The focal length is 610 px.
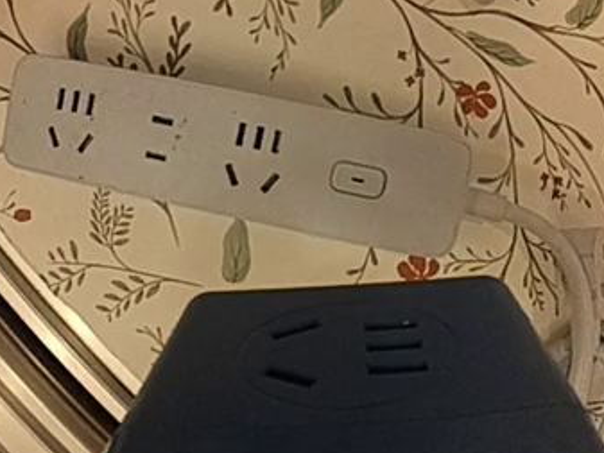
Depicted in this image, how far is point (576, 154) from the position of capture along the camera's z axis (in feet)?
0.757

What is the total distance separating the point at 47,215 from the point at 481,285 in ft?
0.662

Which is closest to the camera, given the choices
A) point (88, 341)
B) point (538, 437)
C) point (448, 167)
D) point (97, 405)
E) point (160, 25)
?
point (538, 437)

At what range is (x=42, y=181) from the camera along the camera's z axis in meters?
0.245

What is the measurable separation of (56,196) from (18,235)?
0.087ft

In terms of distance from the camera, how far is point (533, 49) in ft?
0.738

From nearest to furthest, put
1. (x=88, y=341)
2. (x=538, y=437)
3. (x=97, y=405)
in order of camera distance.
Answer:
(x=538, y=437) → (x=88, y=341) → (x=97, y=405)

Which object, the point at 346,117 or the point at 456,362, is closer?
the point at 456,362

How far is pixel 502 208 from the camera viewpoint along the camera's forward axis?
21.4cm

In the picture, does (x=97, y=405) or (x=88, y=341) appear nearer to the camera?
(x=88, y=341)

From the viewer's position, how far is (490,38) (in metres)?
0.225

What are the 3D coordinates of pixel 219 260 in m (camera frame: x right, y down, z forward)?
(-0.033, 0.014, 0.246)

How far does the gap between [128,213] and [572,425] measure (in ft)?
0.692

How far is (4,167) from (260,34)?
12.5 centimetres

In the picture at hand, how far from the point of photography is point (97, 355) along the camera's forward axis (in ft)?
0.881

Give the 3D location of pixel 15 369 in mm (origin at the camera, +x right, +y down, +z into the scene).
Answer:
(-136, 68, 264)

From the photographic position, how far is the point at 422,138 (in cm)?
20.3

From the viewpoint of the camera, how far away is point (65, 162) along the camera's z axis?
215 millimetres

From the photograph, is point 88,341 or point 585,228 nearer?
point 585,228

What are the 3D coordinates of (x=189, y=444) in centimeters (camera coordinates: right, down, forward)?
(-1.3, 2.5, 6.7)

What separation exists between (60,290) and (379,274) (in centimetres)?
13.7

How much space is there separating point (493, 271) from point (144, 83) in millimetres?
154

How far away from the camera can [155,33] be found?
0.763 ft
